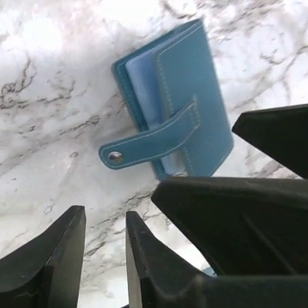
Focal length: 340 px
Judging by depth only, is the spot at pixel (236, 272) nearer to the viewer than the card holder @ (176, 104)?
yes
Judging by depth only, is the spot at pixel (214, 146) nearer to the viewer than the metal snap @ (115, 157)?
no
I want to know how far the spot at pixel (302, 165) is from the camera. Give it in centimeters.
19.6
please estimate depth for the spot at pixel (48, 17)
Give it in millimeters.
210
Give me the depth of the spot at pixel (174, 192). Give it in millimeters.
125
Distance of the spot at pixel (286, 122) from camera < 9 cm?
no
